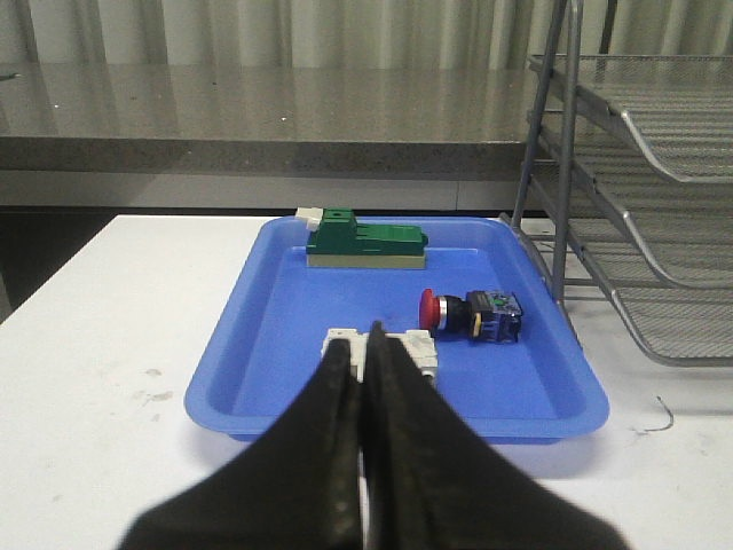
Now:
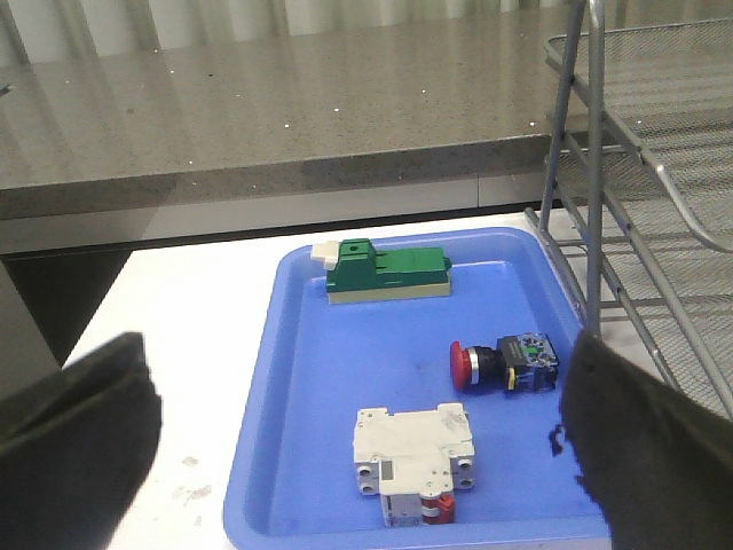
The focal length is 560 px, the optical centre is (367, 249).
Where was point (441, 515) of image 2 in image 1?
hidden
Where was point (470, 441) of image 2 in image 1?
[434, 357]
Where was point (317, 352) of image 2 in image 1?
[291, 300]
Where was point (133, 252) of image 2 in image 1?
[118, 215]
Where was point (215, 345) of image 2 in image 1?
[191, 289]
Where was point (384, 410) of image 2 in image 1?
[353, 330]
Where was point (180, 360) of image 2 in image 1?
[154, 298]
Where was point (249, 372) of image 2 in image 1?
[221, 311]
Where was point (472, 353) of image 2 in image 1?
[442, 300]
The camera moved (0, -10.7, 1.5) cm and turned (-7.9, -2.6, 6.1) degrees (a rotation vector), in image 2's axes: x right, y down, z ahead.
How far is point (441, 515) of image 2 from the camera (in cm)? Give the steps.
Same point in image 1: hidden, so can't triangulate
Depth ≈ 33.1 cm
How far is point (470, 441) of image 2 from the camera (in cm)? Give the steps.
Same point in image 1: (434, 357)
Lens distortion: small
Corrected for the turn = (434, 357) rotated by (7.9, 2.6, -6.1) degrees = (466, 270)
Disparity in y = 270 - 441 = -171 px
Pixels from centre = 270 - 249 = 21 px
Depth = (focal length × move down - pixels from centre × move ahead) / disparity = (560 × (-10.7) - 21 × 1.5) / (-171) = (-5992 - 31.5) / (-171) = -6023.5 / (-171) = 35.2 cm
